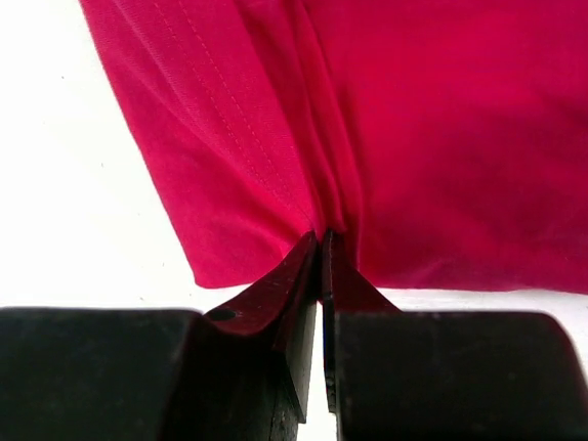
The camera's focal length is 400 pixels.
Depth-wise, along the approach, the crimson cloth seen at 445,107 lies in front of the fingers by 11 mm.
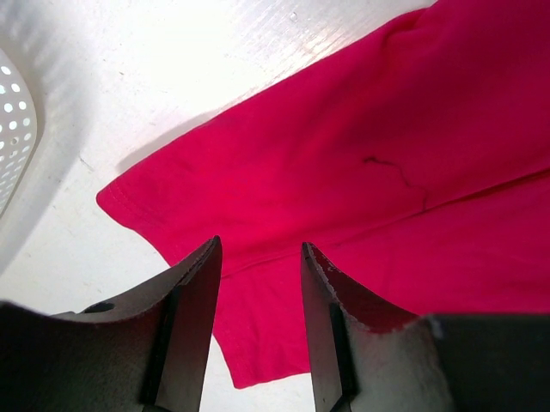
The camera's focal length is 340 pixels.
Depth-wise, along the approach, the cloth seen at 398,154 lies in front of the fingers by 63 mm.
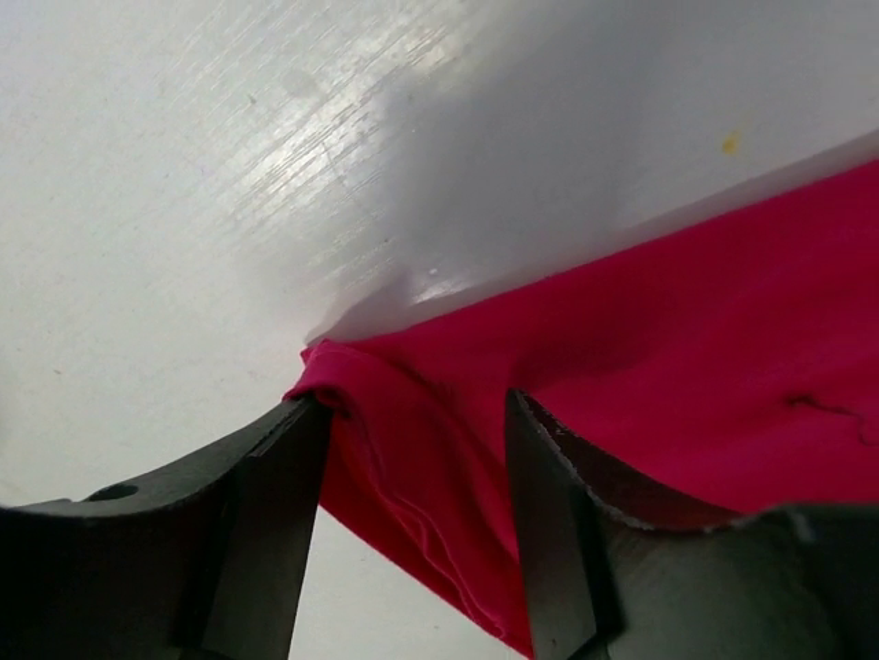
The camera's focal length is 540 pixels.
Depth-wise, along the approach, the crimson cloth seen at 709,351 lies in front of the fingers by 8 mm.
